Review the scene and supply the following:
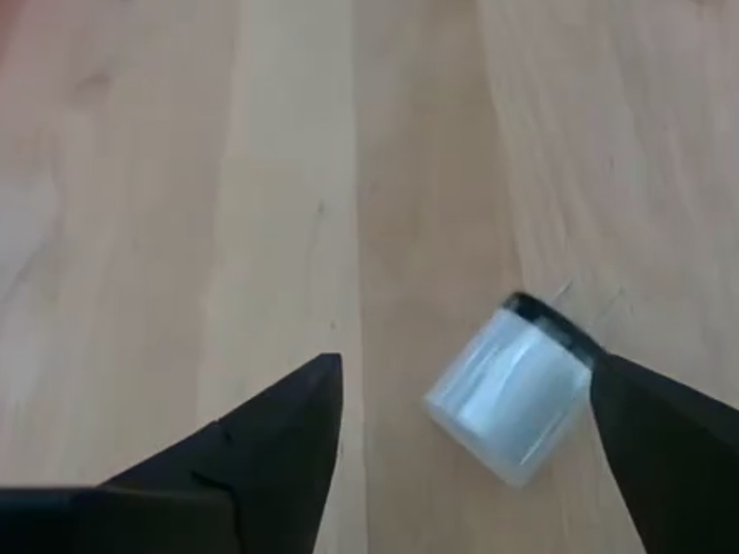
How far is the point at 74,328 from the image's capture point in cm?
16.7

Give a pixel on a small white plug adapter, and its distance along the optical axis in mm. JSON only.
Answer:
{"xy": [511, 395], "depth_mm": 114}

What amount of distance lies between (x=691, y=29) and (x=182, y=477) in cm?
21.2

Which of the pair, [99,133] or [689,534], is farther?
[99,133]

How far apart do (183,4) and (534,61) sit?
140 millimetres

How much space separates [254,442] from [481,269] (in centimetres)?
10.0

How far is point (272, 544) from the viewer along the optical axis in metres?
0.073

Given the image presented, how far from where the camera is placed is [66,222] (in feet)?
0.603

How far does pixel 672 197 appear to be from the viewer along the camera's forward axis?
0.514 feet

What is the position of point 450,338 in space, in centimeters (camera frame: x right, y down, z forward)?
(2.3, 1.7, 14.9)

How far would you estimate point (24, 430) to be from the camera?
15.6 cm

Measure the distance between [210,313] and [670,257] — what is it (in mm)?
134

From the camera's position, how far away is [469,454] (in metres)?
0.135

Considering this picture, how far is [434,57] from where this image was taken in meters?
0.193

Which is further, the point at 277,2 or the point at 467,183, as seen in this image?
the point at 277,2

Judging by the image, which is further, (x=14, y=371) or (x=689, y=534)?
(x=14, y=371)

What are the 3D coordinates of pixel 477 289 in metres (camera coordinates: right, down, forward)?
(0.031, 0.004, 0.154)

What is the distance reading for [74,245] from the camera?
0.180 meters
